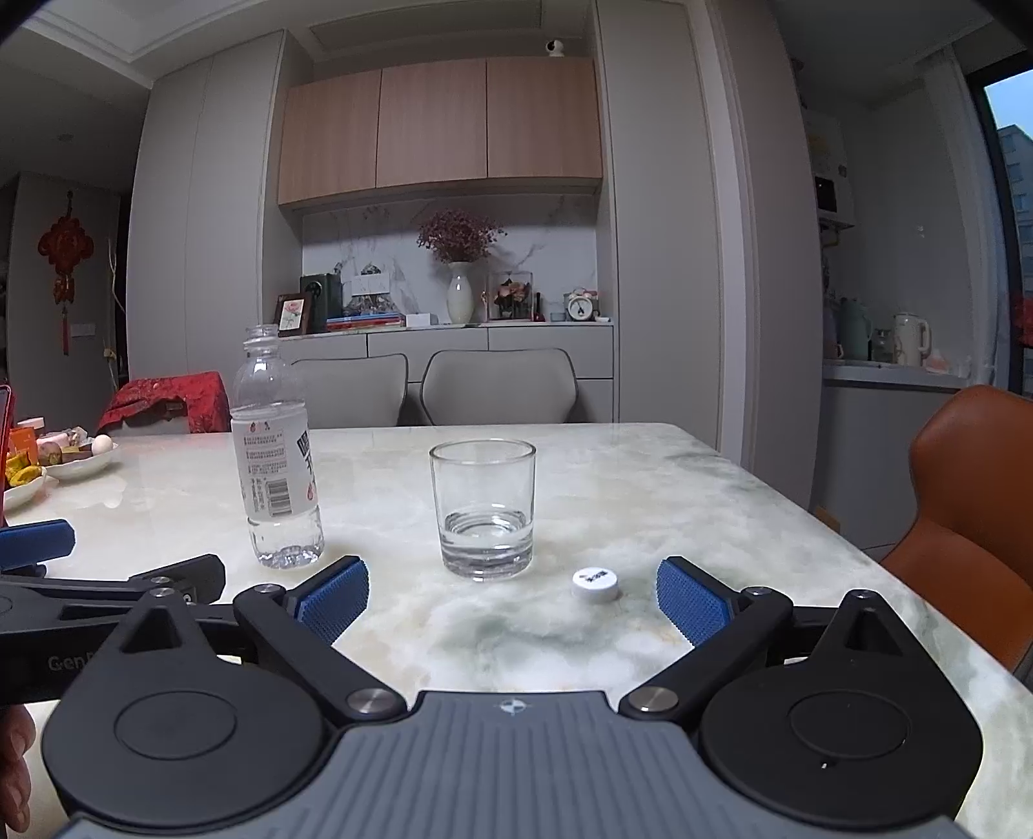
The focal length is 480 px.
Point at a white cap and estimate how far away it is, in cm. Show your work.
Pixel: (593, 584)
Endpoints: (571, 585), (618, 585)
Apparent span = 618 - 571 = 47 px
Physical span ~ 2.9 cm
Distance from the camera = focal length * physical span / apparent span = 480 * 2.9 / 47 = 29.6 cm
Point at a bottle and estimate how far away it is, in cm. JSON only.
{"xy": [266, 409], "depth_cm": 29.3}
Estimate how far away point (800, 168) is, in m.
1.145
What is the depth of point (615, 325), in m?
1.538
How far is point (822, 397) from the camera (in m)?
1.438
